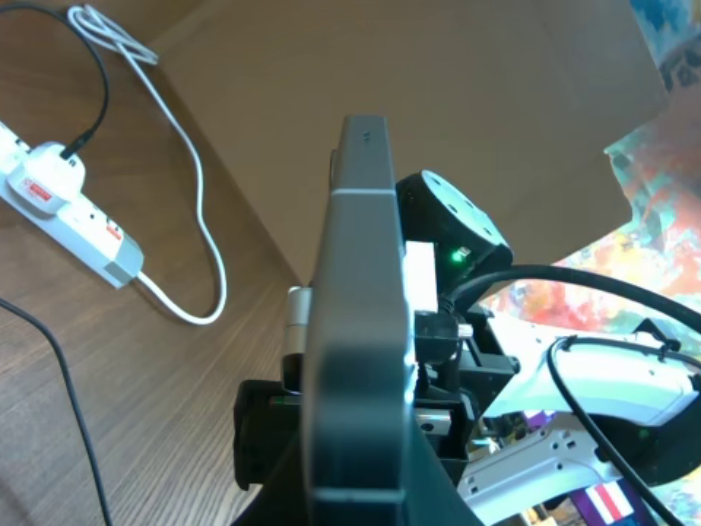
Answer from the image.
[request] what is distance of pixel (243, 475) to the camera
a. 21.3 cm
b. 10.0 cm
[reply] a. 21.3 cm
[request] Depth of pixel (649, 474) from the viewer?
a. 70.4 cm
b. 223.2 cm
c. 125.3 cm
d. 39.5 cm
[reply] d. 39.5 cm
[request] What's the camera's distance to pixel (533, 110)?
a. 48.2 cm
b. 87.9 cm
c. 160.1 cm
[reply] b. 87.9 cm
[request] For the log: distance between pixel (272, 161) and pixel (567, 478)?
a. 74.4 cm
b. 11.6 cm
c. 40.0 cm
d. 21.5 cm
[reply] a. 74.4 cm
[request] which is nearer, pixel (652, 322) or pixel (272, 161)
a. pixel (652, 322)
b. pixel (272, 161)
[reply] a. pixel (652, 322)
